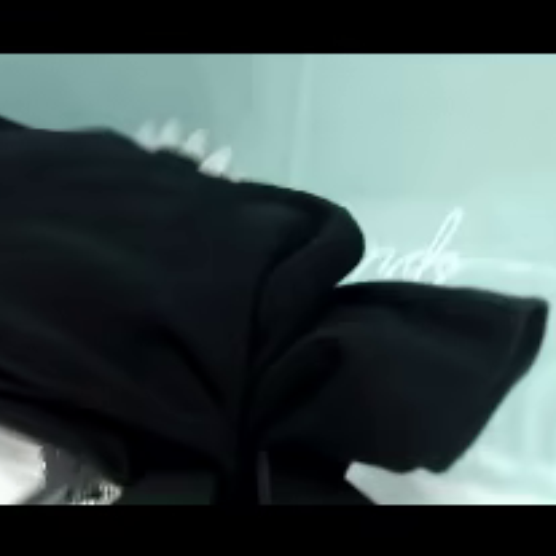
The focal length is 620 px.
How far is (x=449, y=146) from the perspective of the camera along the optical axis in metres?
0.36

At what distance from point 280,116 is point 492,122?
12.1cm

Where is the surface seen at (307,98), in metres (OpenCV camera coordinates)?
(0.017, -0.108, 0.379)

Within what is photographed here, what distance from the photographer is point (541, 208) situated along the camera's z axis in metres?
0.34

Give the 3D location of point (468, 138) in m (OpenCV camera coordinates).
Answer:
(0.105, -0.077, 0.356)

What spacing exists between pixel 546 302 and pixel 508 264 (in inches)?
1.10

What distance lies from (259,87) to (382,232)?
0.12 m

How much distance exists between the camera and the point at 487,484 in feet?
1.27

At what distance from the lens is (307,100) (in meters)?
0.38

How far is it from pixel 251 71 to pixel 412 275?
159 mm

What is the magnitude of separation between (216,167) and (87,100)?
0.351ft

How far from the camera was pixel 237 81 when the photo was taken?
39.1 centimetres

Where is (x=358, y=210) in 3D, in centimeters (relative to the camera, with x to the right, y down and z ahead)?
(4.8, -4.0, 37.9)

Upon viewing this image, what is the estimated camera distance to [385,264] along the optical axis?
14.71 inches

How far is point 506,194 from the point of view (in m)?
0.35

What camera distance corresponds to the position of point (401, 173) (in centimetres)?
36.9

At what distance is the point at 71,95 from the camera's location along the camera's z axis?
16.88 inches

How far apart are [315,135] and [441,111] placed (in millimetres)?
73
